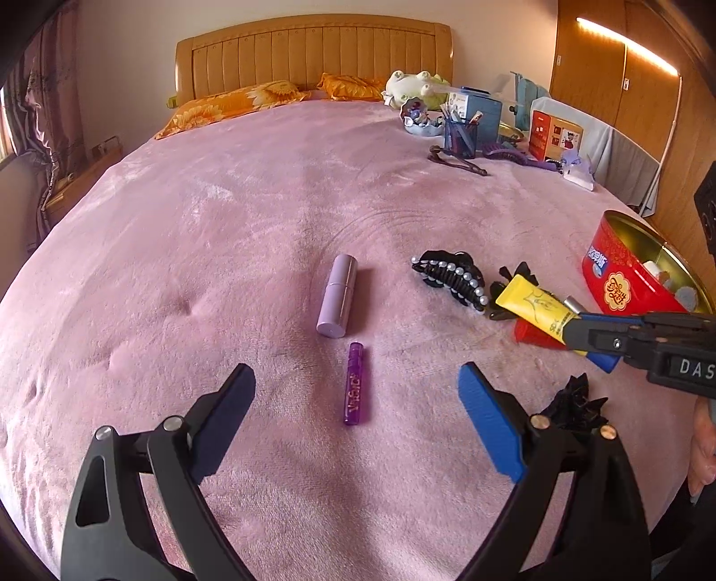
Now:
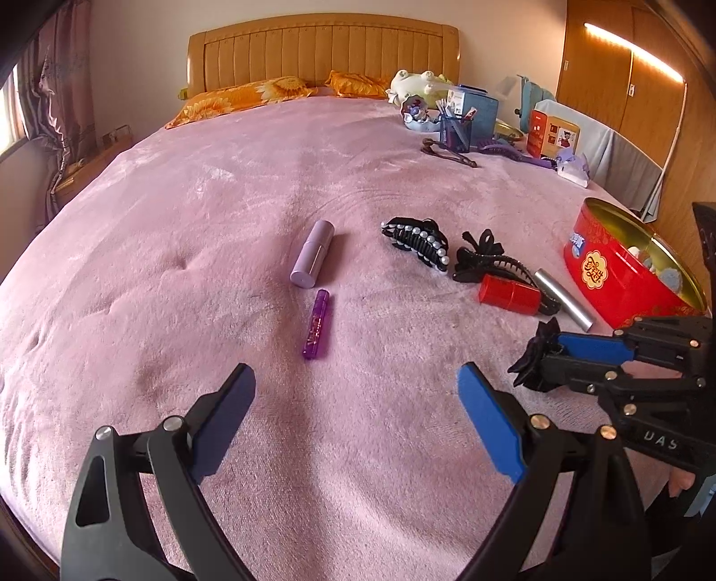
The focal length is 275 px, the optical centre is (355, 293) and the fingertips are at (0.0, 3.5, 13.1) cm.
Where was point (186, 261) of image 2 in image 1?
[190, 304]
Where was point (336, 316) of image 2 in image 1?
[375, 374]
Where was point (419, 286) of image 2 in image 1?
[459, 332]
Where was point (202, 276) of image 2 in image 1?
[212, 327]
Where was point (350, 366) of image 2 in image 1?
[398, 433]
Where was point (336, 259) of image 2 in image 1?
[365, 302]
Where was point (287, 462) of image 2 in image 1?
[346, 539]
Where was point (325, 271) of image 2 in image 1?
[355, 318]
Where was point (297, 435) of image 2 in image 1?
[351, 511]
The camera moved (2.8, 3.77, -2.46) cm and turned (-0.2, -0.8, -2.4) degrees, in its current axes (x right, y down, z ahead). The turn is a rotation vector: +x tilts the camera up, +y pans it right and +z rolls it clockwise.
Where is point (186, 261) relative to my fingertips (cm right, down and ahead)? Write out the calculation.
Match in image 1: (190, 304)
Lens distortion: too large to triangulate
Depth by eye ≈ 24.8 cm
Right of the camera ≈ -17.7 cm
Down from the camera ≈ -3.4 cm
From the fingertips = (right, down, depth) - fingertips = (-17.7, -3.4, 24.8) - (0.0, 3.5, 13.1) = (-17.7, -6.9, 11.7) cm
Between the fingers? no
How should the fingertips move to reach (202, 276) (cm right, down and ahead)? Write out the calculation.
Match in image 1: (212, 327)
Lens distortion: too large to triangulate
Depth by eye ≈ 22.6 cm
Right of the camera ≈ -14.2 cm
Down from the camera ≈ -1.5 cm
From the fingertips = (right, down, depth) - fingertips = (-14.2, -1.5, 22.6) - (0.0, 3.5, 13.1) = (-14.2, -5.0, 9.5) cm
Between the fingers? no
